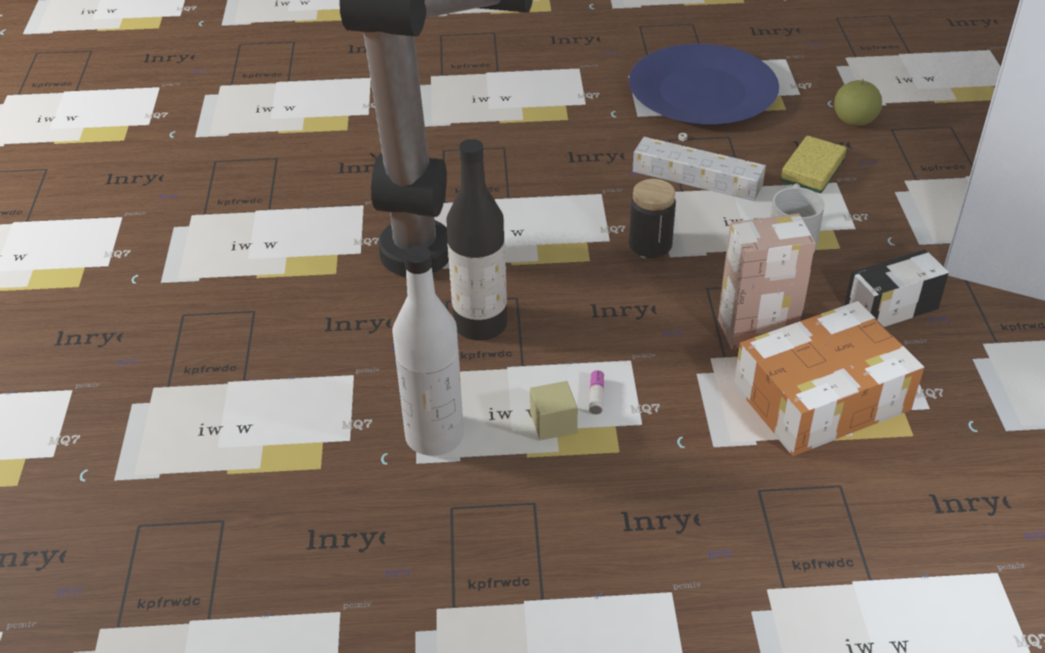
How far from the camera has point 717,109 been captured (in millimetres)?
2126

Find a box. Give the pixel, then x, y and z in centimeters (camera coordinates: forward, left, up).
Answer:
[699,168], at (194.5, -27.9, 24.9)

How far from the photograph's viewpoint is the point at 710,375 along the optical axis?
5.455ft

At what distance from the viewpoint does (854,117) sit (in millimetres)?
2054

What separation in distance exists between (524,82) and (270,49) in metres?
0.49

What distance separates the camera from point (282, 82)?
221.8 cm

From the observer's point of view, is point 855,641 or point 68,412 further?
point 68,412

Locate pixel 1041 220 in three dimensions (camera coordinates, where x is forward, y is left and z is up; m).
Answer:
(1.685, -0.709, 0.145)

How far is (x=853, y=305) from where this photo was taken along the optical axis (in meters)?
1.64

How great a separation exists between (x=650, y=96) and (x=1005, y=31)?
720mm

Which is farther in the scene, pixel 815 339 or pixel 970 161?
pixel 970 161

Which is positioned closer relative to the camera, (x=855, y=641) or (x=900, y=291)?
(x=855, y=641)

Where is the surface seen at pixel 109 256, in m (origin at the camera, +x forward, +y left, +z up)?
(1.867, 0.625, 0.106)

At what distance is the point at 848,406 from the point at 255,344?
80.4 centimetres

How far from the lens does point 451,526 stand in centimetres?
148.3

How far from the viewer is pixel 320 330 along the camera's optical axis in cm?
173.9

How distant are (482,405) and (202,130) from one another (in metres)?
0.82

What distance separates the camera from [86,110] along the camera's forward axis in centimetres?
216.2
